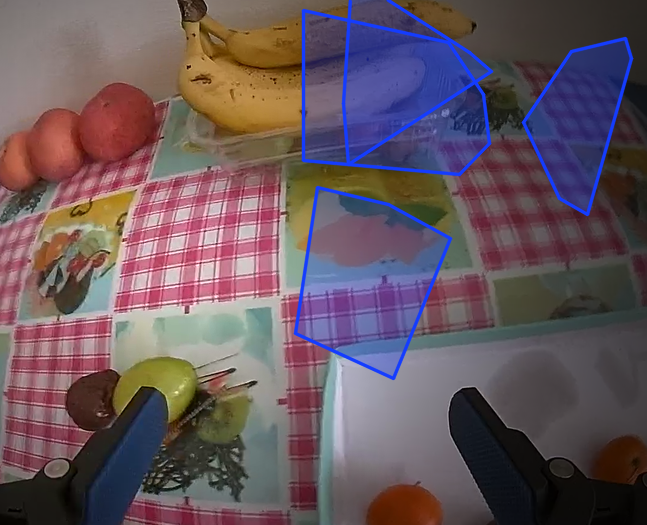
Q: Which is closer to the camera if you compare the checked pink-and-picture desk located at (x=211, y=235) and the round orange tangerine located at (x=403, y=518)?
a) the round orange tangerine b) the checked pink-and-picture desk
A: a
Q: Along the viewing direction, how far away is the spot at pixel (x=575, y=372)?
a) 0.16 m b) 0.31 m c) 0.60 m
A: a
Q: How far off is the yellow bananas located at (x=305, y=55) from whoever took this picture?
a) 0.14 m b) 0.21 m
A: b
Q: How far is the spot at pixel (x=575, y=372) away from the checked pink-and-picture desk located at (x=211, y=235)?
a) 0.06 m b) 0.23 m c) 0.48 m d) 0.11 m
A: b
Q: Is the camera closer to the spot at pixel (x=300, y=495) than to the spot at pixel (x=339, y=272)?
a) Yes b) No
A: a
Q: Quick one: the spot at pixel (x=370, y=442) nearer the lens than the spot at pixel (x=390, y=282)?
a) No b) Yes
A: b
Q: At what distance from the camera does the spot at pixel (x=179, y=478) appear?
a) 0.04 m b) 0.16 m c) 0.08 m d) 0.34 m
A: b
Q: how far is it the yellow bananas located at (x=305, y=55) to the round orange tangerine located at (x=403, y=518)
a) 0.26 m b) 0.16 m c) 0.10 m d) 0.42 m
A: a
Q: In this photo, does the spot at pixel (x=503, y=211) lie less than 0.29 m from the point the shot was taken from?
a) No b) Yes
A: b
